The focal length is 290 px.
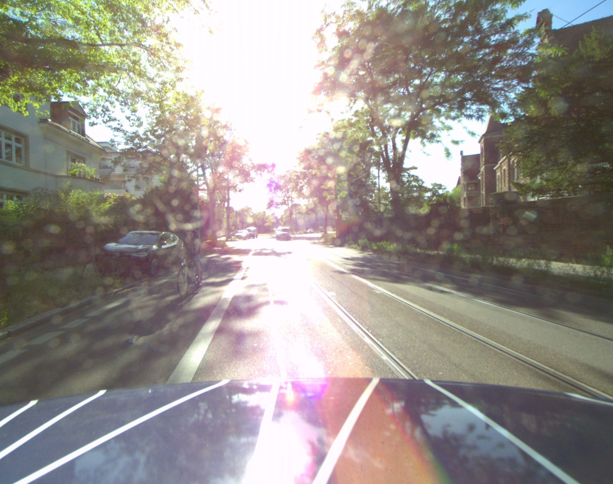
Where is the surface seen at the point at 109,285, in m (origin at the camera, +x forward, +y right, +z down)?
(7.41, -5.37, 1.16)

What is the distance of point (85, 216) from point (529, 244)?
20.0 m

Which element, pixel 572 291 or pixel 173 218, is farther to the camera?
pixel 173 218

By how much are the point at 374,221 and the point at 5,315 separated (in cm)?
2633

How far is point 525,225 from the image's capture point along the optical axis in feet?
41.1

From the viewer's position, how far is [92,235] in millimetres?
12812

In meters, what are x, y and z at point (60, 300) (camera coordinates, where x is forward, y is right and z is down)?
(5.93, -5.44, 1.29)

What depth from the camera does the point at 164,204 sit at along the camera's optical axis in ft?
83.2

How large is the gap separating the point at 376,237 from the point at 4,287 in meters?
25.7

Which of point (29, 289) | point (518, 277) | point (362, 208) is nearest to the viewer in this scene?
point (29, 289)

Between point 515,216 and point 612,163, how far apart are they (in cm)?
583

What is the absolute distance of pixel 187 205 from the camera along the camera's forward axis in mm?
28098

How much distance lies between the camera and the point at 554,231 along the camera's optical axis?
1143cm

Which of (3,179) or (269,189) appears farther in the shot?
(269,189)

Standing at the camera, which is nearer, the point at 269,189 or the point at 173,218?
the point at 173,218

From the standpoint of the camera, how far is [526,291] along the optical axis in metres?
8.03

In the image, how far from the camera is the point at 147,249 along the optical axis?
33.1ft

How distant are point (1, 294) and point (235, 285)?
523cm

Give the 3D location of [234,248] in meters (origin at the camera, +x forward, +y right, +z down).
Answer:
(25.89, -6.71, 0.54)

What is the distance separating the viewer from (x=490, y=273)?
9710mm

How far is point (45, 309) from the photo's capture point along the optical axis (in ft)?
17.8

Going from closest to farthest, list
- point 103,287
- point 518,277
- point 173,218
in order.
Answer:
point 103,287
point 518,277
point 173,218

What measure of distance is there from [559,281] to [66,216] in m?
18.7
